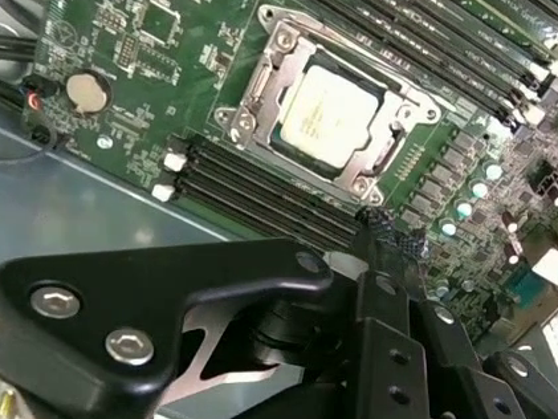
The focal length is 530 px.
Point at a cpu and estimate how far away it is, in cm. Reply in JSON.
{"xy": [332, 109], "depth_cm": 26.5}
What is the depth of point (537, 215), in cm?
30.3
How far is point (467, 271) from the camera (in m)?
0.326
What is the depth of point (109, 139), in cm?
28.7
